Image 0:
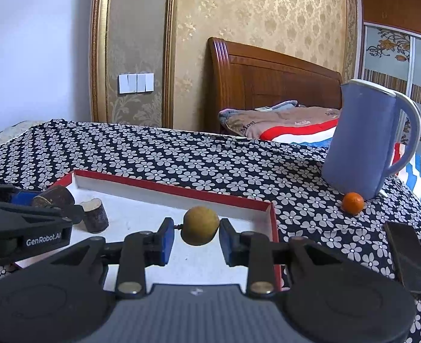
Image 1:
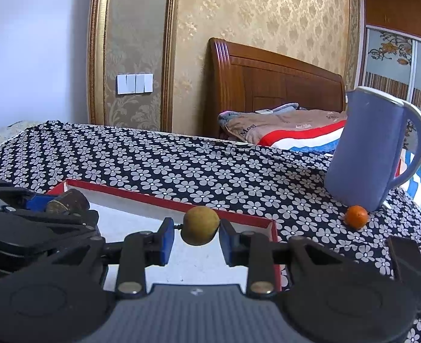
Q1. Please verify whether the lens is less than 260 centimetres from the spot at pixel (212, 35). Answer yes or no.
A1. yes

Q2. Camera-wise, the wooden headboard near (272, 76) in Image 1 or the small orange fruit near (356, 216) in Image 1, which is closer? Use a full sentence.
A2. Of the wooden headboard near (272, 76) in Image 1 and the small orange fruit near (356, 216) in Image 1, the shallower in depth is the small orange fruit.

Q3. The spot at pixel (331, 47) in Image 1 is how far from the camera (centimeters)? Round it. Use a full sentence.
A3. The camera is separated from the spot at pixel (331, 47) in Image 1 by 184 centimetres.

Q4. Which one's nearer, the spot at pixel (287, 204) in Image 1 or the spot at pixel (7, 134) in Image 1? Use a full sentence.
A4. In the depth comparison of the spot at pixel (287, 204) in Image 1 and the spot at pixel (7, 134) in Image 1, the closer one is the spot at pixel (287, 204) in Image 1.

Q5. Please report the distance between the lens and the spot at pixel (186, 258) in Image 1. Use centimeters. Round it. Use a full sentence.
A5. In camera coordinates, the spot at pixel (186, 258) in Image 1 has a depth of 26 centimetres.

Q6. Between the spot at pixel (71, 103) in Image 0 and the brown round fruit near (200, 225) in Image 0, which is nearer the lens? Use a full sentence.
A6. Comparing the brown round fruit near (200, 225) in Image 0 with the spot at pixel (71, 103) in Image 0, the nearer to the camera is the brown round fruit near (200, 225) in Image 0.

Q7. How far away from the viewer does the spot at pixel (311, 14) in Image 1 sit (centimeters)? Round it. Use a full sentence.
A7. The scene depth at the spot at pixel (311, 14) in Image 1 is 149 centimetres.

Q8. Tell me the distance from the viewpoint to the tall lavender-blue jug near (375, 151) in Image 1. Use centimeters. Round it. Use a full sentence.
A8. Seen from the camera, the tall lavender-blue jug near (375, 151) in Image 1 lies at a depth of 35 centimetres.

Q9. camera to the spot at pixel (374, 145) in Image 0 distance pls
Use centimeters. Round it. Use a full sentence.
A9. The camera is separated from the spot at pixel (374, 145) in Image 0 by 36 centimetres.

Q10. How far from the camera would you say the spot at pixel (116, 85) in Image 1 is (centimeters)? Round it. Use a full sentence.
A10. From the lens, the spot at pixel (116, 85) in Image 1 is about 91 centimetres away.

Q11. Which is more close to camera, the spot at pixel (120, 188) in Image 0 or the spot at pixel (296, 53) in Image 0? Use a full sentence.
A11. Of the spot at pixel (120, 188) in Image 0 and the spot at pixel (296, 53) in Image 0, the one in front from the camera's view is the spot at pixel (120, 188) in Image 0.

